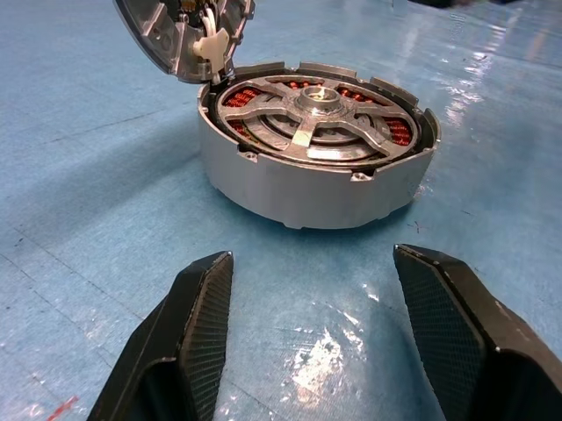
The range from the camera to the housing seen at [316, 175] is 10.2 cm.
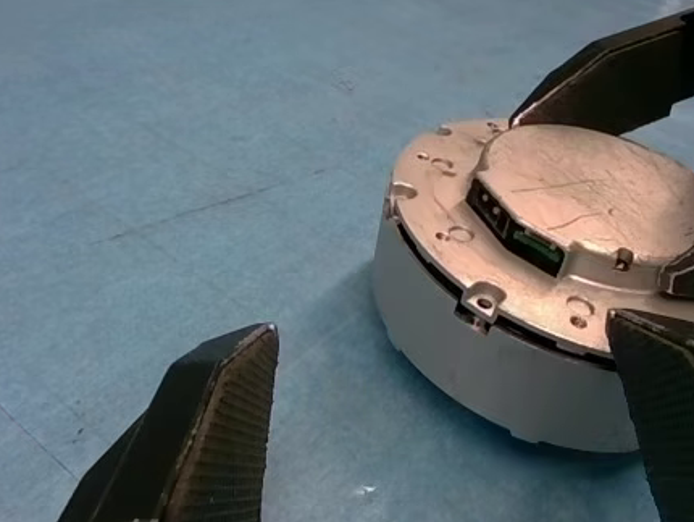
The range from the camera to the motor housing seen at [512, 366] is 11.9 cm.
